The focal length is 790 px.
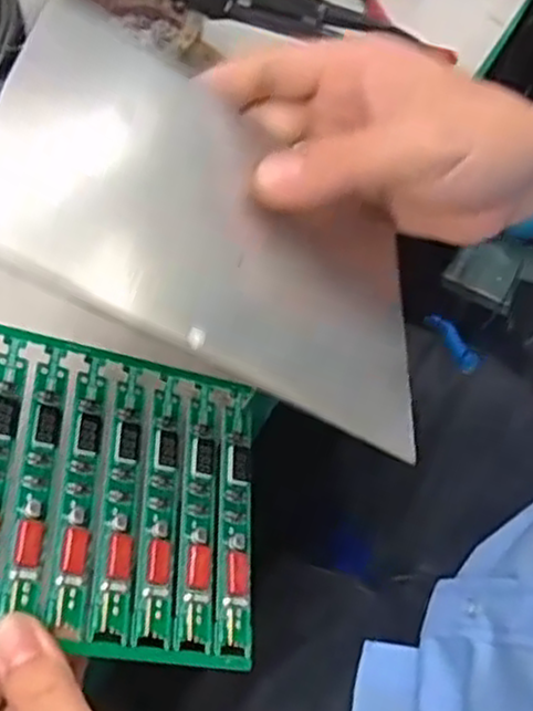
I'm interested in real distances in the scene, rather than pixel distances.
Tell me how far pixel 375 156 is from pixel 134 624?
0.19m

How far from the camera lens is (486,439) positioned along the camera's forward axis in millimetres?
596

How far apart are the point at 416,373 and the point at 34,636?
416 mm

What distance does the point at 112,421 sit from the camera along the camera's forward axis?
319 millimetres

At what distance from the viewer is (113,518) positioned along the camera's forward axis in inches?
11.90

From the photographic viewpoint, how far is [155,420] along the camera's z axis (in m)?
0.33

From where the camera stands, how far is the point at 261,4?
417mm

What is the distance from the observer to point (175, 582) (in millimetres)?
304

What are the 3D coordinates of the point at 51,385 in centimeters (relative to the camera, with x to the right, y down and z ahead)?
(-8.7, 1.2, 31.3)

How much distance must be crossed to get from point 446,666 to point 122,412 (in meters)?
0.26

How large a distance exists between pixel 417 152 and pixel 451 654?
295mm

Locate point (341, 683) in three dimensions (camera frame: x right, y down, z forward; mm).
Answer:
(47, 211, 513)

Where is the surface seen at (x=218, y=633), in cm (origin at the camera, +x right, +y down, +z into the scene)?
(-1.9, 10.7, 30.5)

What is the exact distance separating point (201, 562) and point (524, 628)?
0.19 m

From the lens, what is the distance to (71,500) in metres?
0.30

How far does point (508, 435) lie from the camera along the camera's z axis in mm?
600

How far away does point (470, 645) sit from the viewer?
0.44 m

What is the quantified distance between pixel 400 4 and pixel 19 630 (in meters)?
0.42
